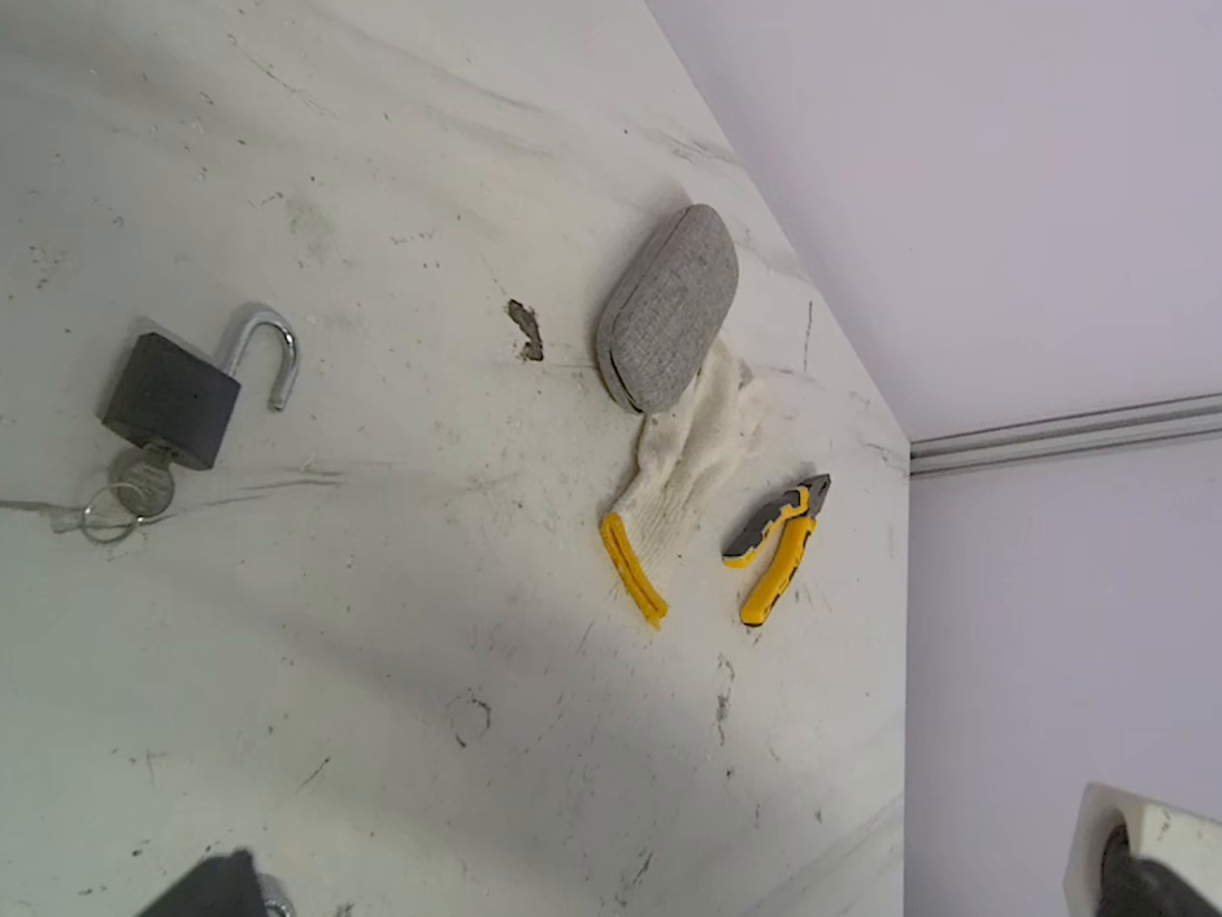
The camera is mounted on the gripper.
1. Wedging a spacer between the grey pouch and the padlock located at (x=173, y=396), should it be placed just left or right of the grey pouch in the image?
left
2. Flicking between left and right images of a stereo camera here, which would appear to jump more: the padlock or the grey pouch?
the padlock
3. If an editor dragged the two together until they overlapped, respecting occlusion by depth, which of the grey pouch or the padlock would stay fully visible?
the padlock
4. Suppose the grey pouch stays put and the padlock gets nudged toward it. Seen from the camera, does the padlock slide left or right?
right
